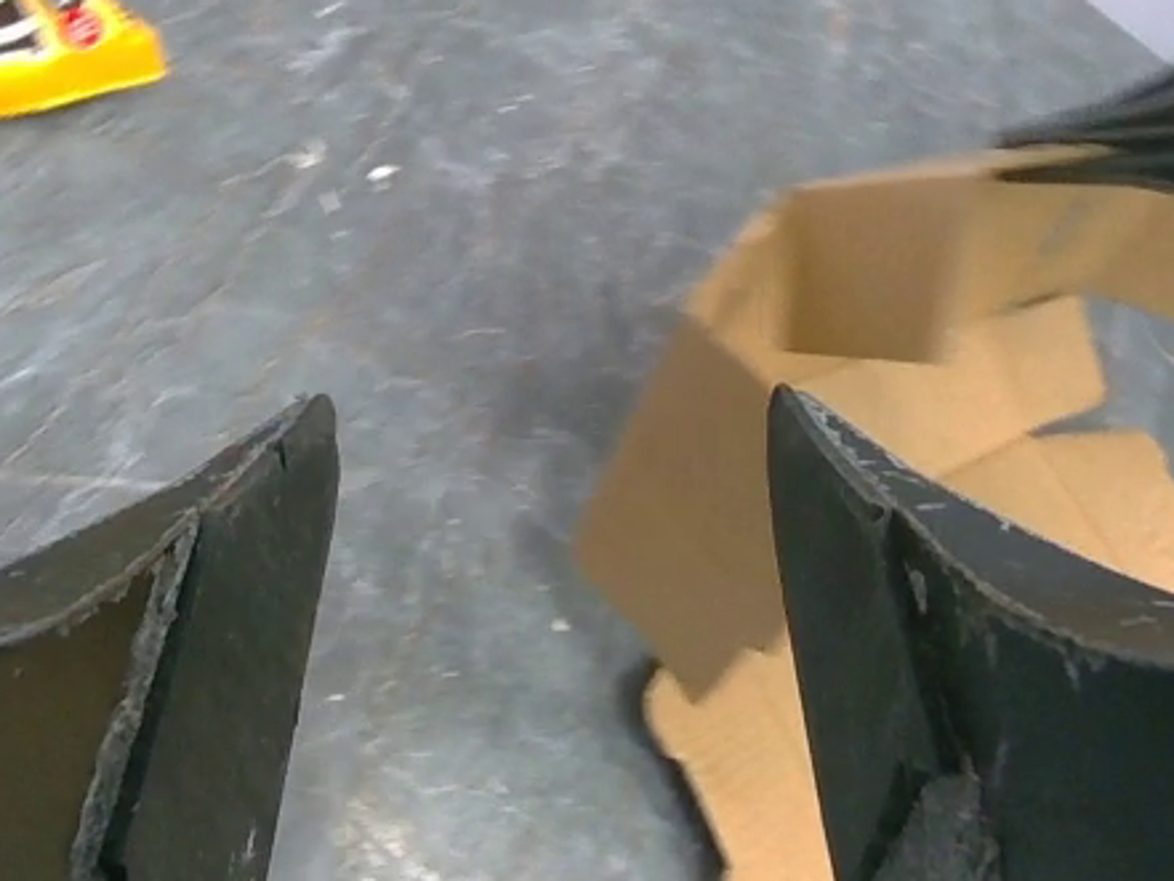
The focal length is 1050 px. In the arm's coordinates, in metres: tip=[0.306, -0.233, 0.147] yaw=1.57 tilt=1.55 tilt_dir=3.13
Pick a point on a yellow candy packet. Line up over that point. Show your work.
Yellow candy packet: pixel (11, 33)
Where the gripper would land: (361, 707)
Error right in the image ≈ -0.125 m
Error up in the image ≈ 0.164 m
Image right, in the arm's axes = (cos(yaw), sin(yaw)) = (cos(1.57), sin(1.57)) = (0.001, 1.000)
Image up, in the arm's axes = (-sin(yaw), cos(yaw)) = (-1.000, 0.001)
Move = error right × image right + error up × image up = -0.125 × (0.001, 1.000) + 0.164 × (-1.000, 0.001) = (-0.164, -0.125) m
Goal = tip + move = (0.306, -0.233) + (-0.164, -0.125) = (0.142, -0.358) m
Distance to move = √((-0.164)² + (-0.125)²) = 0.206 m
Lined up before the move (within 0.02 m)? 0.206 ≥ 0.02, so no
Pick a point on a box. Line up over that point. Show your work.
Box: pixel (911, 296)
Where the gripper would land: (361, 707)
Error right in the image ≈ 0.083 m
Error up in the image ≈ 0.054 m
Image right, in the arm's axes = (cos(yaw), sin(yaw)) = (cos(1.57), sin(1.57)) = (0.001, 1.000)
Image up, in the arm's axes = (-sin(yaw), cos(yaw)) = (-1.000, 0.001)
Move = error right × image right + error up × image up = 0.083 × (0.001, 1.000) + 0.054 × (-1.000, 0.001) = (-0.054, 0.083) m
Goal = tip + move = (0.306, -0.233) + (-0.054, 0.083) = (0.252, -0.150) m
Distance to move = √((-0.054)² + 0.083²) = 0.099 m
Lined up before the move (within 0.02 m)? 0.099 ≥ 0.02, so no
